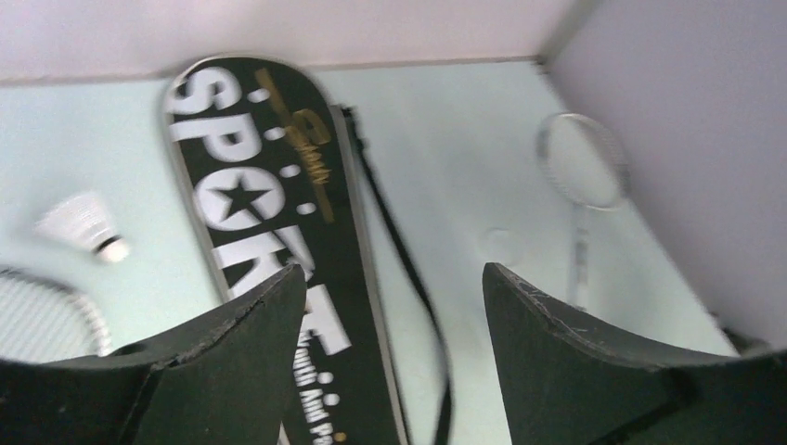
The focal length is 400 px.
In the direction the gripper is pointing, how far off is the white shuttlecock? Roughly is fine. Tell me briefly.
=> Around 7 inches to go.
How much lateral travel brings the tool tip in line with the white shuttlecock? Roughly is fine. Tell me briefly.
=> Approximately 13 inches to the left.
